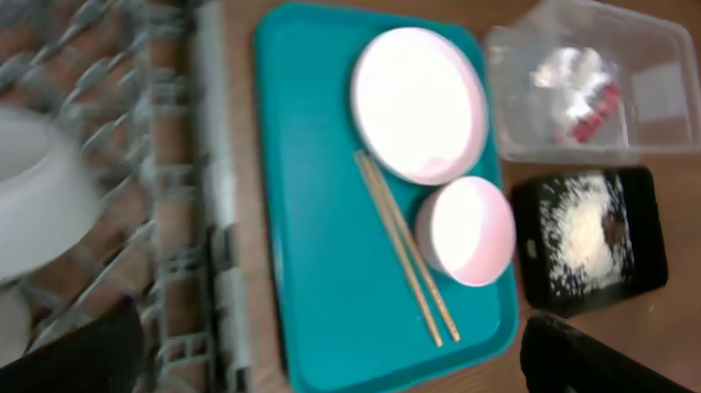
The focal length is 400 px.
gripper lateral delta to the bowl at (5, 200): left 16.7 cm
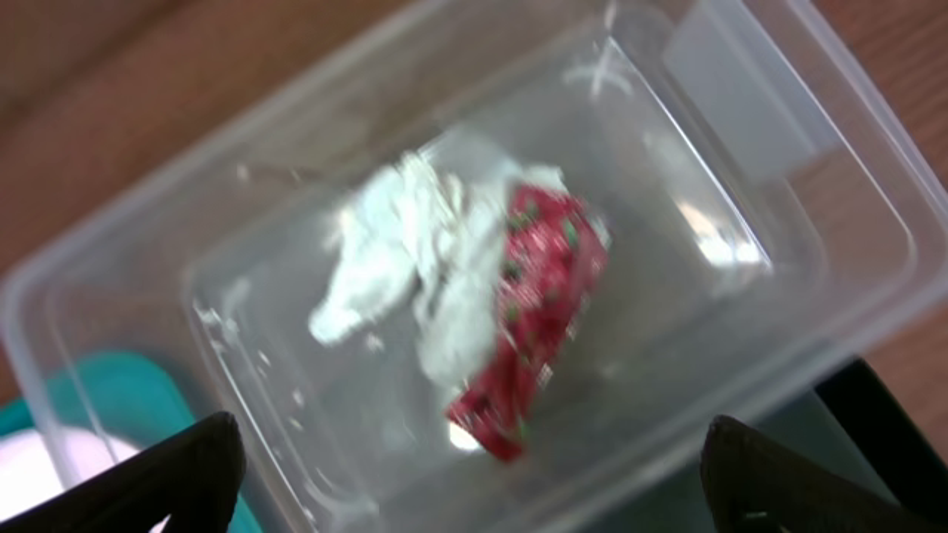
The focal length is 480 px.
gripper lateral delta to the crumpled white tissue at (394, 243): left 3.8 cm
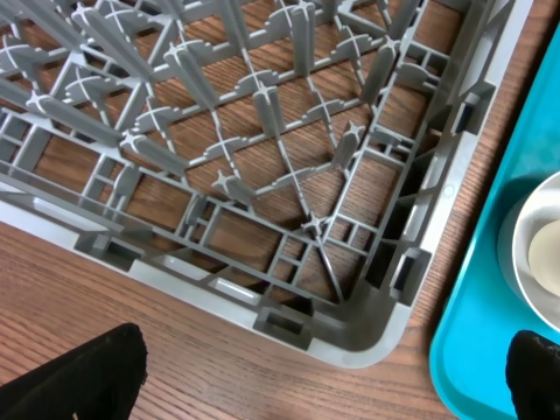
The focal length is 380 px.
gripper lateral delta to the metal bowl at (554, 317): right 16.5 cm
